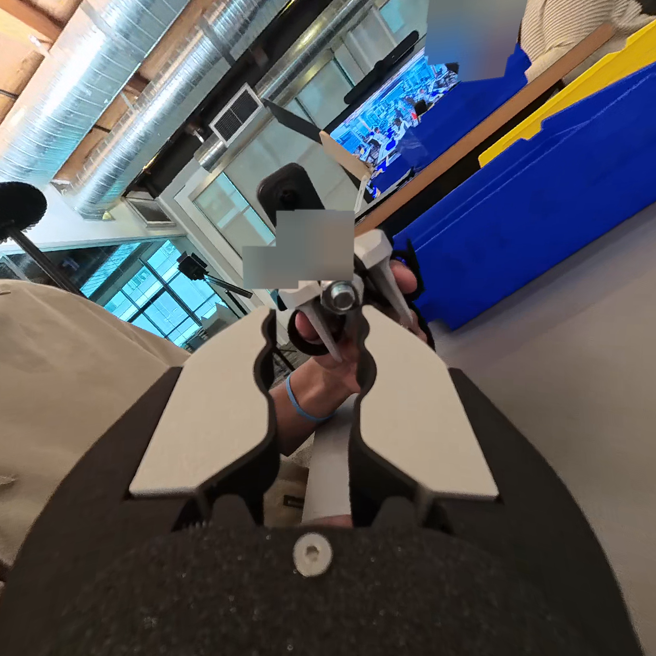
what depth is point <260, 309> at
Depth: 11.9 centimetres.

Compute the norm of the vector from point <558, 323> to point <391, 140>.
Somewhere around 395.4 centimetres.

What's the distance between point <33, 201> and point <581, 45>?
About 199.4 centimetres apart.

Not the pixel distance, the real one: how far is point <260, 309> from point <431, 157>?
Around 89.5 centimetres.

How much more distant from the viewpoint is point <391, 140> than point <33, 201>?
Close to 216.8 centimetres.

